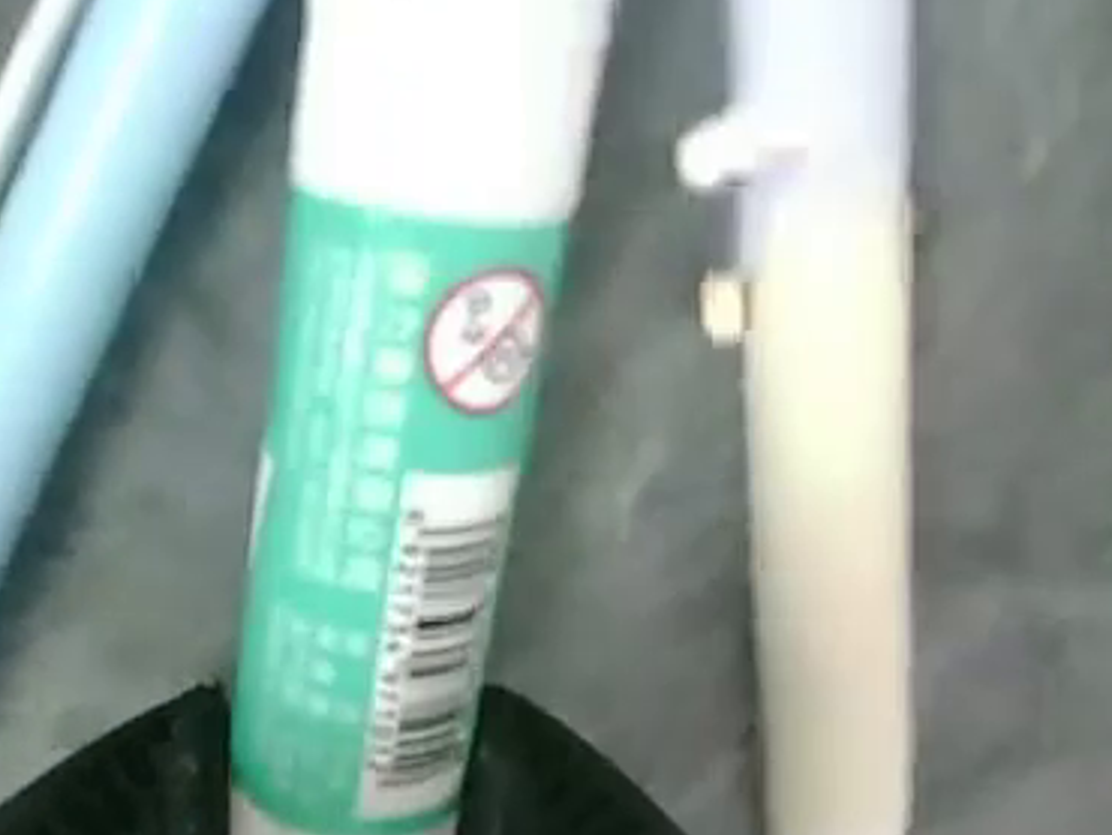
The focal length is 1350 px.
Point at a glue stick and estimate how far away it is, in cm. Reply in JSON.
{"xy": [419, 403], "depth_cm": 9.4}
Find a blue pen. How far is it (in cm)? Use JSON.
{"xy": [28, 313], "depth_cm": 10.1}
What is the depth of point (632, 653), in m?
0.13
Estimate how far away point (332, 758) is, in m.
0.11
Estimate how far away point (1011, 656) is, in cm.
12.8
